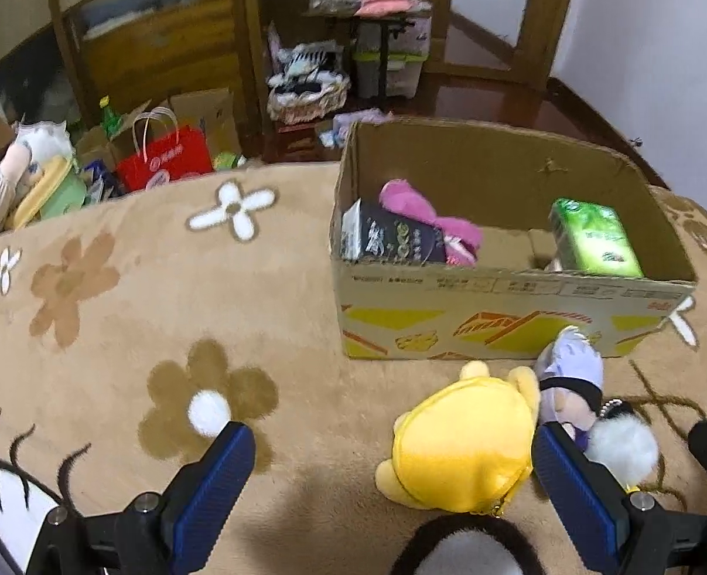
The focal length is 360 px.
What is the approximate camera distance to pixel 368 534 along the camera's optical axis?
0.604ft

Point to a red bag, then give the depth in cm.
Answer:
(165, 157), 77.0 cm

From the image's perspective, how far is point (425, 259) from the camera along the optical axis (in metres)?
0.204

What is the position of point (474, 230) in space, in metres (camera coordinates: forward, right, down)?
(0.250, 0.087, -0.043)

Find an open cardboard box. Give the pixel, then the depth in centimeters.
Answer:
(493, 306), 19.1 centimeters

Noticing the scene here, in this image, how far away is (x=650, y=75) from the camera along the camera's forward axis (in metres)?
0.941

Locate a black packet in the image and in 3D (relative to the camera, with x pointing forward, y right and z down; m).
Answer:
(393, 236), at (0.198, 0.022, -0.028)

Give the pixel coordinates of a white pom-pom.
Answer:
(625, 450)

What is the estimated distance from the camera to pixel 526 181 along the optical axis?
27.8 centimetres

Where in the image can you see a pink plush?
(434, 218)

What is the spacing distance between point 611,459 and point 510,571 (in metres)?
0.099

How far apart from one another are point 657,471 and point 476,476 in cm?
17.1

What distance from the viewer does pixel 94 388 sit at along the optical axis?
0.816ft

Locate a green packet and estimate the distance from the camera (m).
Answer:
(596,236), 0.207 m

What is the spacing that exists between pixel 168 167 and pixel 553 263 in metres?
0.874

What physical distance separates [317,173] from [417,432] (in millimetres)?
298

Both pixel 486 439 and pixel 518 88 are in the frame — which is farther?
pixel 518 88

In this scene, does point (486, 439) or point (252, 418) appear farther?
point (252, 418)

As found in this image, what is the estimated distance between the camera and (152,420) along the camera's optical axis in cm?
23.5

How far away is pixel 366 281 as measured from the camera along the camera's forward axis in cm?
18.0

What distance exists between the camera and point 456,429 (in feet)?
0.593

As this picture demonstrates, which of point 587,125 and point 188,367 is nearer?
point 188,367

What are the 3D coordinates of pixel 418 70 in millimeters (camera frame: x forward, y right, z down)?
(1312, 243, -926)
